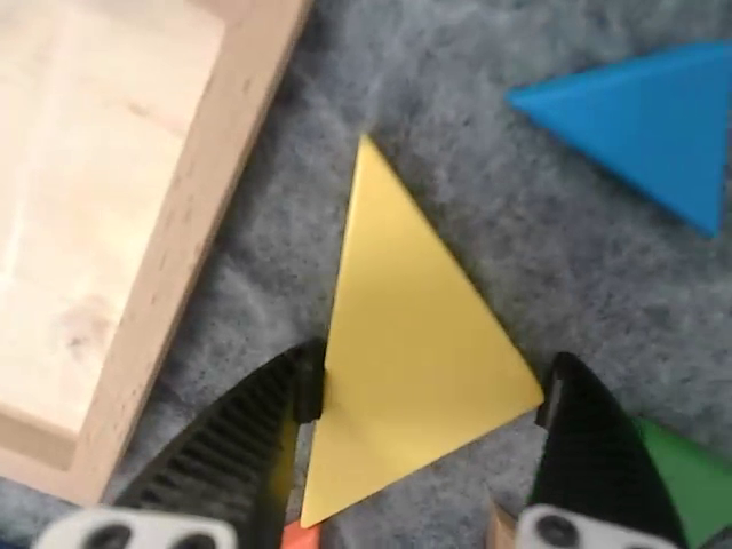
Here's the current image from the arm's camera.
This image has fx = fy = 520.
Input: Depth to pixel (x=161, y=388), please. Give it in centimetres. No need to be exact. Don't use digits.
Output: Twenty-eight centimetres
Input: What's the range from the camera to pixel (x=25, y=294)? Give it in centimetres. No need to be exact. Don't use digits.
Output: Twenty-five centimetres
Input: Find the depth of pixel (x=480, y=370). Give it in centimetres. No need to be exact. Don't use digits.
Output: Twenty-five centimetres
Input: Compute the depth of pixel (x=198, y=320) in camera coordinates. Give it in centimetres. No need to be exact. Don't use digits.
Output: Twenty-six centimetres
